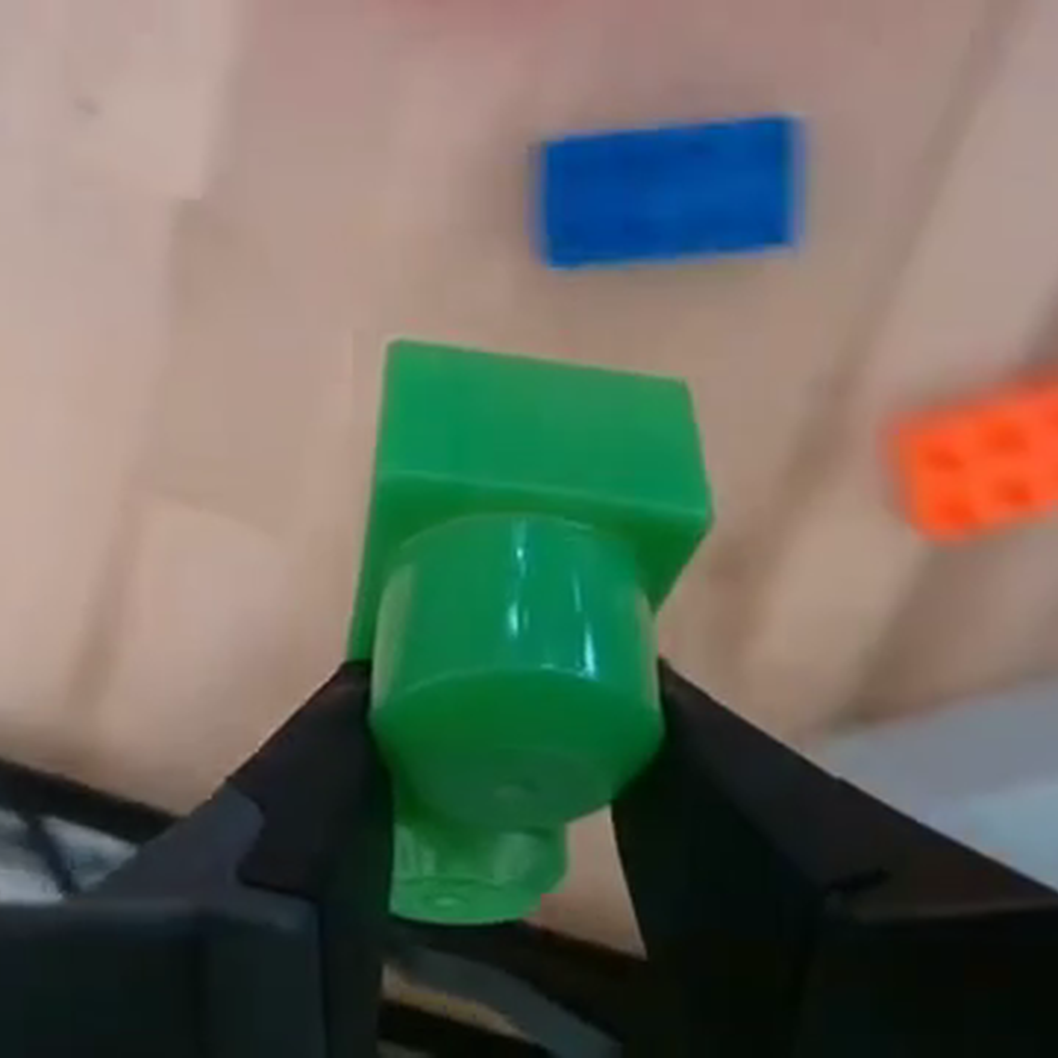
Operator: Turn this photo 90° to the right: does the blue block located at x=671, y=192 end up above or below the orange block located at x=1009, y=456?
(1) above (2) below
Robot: (1) above
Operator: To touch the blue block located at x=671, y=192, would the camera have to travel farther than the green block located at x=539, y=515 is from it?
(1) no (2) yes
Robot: (2) yes
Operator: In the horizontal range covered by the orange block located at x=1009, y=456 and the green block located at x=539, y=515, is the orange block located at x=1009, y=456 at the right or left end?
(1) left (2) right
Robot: (2) right
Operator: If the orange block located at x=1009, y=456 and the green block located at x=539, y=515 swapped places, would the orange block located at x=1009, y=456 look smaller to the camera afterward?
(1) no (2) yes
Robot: (1) no
